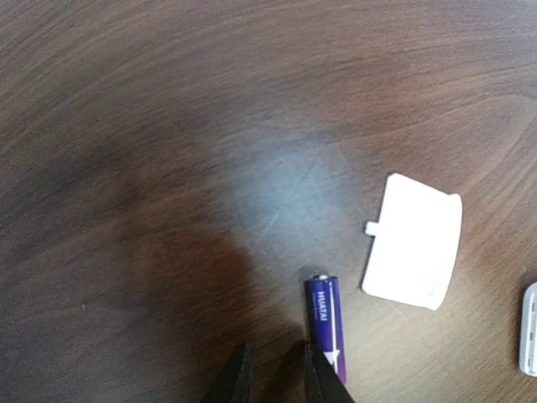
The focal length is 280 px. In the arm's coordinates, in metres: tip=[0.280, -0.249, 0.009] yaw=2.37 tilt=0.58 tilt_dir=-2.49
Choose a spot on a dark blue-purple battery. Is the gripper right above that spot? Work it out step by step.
Dark blue-purple battery: at (327, 327)
Going straight down, the gripper lands at: (277, 352)
Gap right in the image ≈ 0.016 m
Gap up in the image ≈ 0.012 m
Image right, in the arm's axes = (cos(yaw), sin(yaw)) = (cos(2.37), sin(2.37)) = (-0.717, 0.697)
Image up, in the arm's axes = (-sin(yaw), cos(yaw)) = (-0.697, -0.717)
Move = gap right × image right + gap up × image up = 0.016 × (-0.717, 0.697) + 0.012 × (-0.697, -0.717) = (-0.020, 0.003) m
New position = tip + move = (0.280, -0.249) + (-0.020, 0.003) = (0.260, -0.246) m
Distance to move = √((-0.020)² + 0.003²) = 0.02022 m
Lined up (within 0.02 m)? 0.02022 ≥ 0.02, so no
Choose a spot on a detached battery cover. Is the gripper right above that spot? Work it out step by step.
Detached battery cover: at (416, 231)
Going straight down, the gripper lands at: (277, 352)
Gap right in the image ≈ 0.056 m
Gap up in the image ≈ 0.046 m
Image right, in the arm's axes = (cos(yaw), sin(yaw)) = (cos(2.37), sin(2.37)) = (-0.717, 0.697)
Image up, in the arm's axes = (-sin(yaw), cos(yaw)) = (-0.697, -0.717)
Move = gap right × image right + gap up × image up = 0.056 × (-0.717, 0.697) + 0.046 × (-0.697, -0.717) = (-0.072, 0.006) m
New position = tip + move = (0.280, -0.249) + (-0.072, 0.006) = (0.208, -0.243) m
Distance to move = √((-0.072)² + 0.006²) = 0.072 m
Lined up (within 0.02 m)? 0.072 ≥ 0.02, so no
